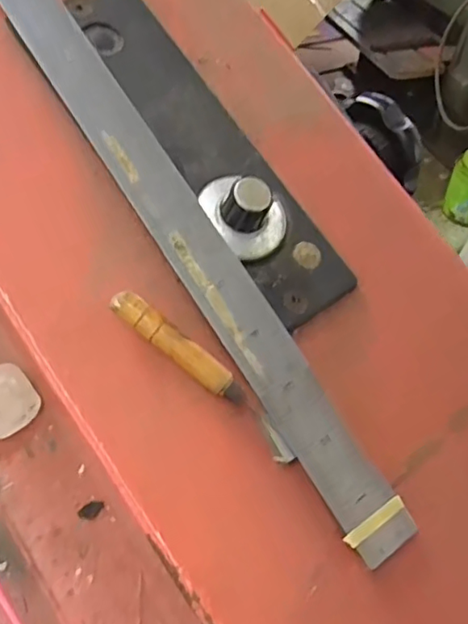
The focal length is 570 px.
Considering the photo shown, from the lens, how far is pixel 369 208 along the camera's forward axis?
289 mm

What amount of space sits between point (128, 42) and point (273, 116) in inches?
3.20

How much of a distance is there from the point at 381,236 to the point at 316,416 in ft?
0.346

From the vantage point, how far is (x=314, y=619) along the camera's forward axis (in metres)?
0.210

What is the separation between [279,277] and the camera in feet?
0.835

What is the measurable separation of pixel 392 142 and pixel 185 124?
0.492ft

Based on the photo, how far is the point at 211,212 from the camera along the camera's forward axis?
0.817ft

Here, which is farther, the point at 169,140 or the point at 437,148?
the point at 437,148

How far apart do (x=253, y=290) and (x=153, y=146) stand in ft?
0.260

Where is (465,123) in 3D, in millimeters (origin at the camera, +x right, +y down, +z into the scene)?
(481, -390, 1161)

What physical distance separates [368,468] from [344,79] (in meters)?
1.457

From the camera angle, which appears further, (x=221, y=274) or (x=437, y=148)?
(x=437, y=148)

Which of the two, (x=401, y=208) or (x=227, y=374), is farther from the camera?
(x=401, y=208)

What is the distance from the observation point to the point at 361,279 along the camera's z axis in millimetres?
273

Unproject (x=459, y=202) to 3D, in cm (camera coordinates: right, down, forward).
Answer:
(43.0, -21.0, 107.1)

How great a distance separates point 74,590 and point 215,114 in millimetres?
256

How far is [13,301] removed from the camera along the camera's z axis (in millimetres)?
227

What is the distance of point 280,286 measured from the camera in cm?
25.3

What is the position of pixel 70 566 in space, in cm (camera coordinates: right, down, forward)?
(-8.7, 13.6, 31.3)

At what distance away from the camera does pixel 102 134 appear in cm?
25.2

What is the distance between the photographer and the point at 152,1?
0.300 meters

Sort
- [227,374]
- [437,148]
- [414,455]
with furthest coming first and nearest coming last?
[437,148] > [414,455] > [227,374]

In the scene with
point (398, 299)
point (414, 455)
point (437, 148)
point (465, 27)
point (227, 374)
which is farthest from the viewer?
point (437, 148)
